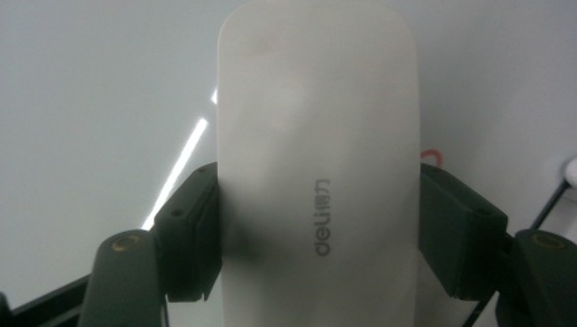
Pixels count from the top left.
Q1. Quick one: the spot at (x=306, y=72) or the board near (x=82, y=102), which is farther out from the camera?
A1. board near (x=82, y=102)

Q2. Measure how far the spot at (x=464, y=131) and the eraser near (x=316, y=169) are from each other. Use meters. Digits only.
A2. 0.072

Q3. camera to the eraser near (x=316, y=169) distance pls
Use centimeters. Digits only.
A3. 8.5

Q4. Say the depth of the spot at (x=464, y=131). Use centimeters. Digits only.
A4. 11.8

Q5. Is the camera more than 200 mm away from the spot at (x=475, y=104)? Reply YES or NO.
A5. NO.

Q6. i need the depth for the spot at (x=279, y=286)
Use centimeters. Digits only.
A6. 8.8

